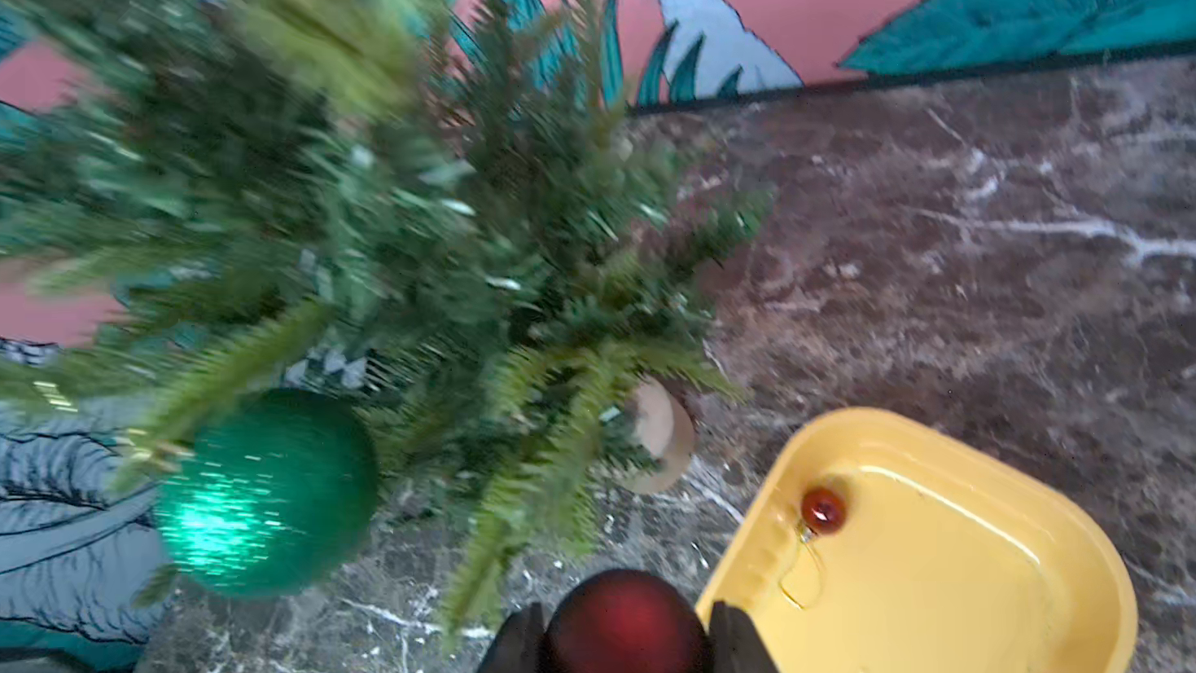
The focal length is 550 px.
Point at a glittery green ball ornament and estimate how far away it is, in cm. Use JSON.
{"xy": [263, 510], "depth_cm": 14.0}
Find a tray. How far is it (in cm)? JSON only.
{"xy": [952, 649], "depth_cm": 30.7}
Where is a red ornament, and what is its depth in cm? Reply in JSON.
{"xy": [627, 646], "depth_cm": 8.2}
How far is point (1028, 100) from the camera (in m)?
0.420
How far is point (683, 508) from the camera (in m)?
0.407
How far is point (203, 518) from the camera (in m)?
0.136
